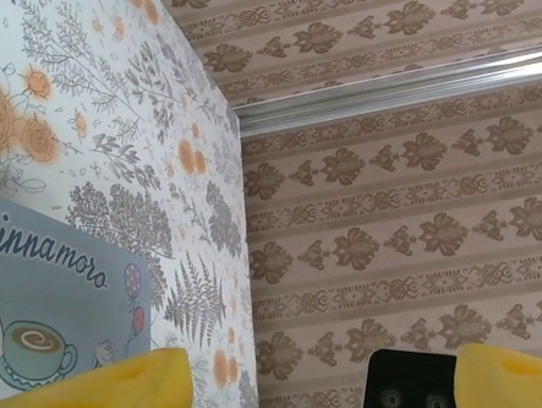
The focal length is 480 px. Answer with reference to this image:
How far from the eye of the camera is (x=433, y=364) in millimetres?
195

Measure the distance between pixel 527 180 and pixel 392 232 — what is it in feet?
0.73

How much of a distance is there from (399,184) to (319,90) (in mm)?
210

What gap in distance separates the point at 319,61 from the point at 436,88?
20.5 centimetres

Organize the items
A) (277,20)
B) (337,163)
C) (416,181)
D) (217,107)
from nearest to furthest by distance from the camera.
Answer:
(277,20) → (217,107) → (416,181) → (337,163)

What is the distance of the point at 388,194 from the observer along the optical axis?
74.7 centimetres

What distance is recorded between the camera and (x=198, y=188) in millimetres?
568

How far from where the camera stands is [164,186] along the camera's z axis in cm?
47.9

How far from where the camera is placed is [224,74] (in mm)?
748

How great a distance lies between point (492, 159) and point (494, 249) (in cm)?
14.5

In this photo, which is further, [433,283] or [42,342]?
[433,283]

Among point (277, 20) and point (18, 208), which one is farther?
point (277, 20)

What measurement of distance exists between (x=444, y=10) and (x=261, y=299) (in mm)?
503

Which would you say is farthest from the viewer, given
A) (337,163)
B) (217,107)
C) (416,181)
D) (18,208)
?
(337,163)

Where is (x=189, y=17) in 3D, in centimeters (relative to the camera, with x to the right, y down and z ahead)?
(-10.7, -24.5, 63.3)

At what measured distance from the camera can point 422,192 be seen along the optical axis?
733 mm

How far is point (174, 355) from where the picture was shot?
8.9 cm

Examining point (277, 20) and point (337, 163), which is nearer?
point (277, 20)

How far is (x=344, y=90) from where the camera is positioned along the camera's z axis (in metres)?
0.80

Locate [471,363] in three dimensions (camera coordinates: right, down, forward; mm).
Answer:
(36, 29, 84)

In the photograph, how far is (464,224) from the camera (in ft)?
2.29

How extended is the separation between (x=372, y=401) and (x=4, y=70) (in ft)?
0.89

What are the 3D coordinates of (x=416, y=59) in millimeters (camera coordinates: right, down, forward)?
(235, -234, 747)
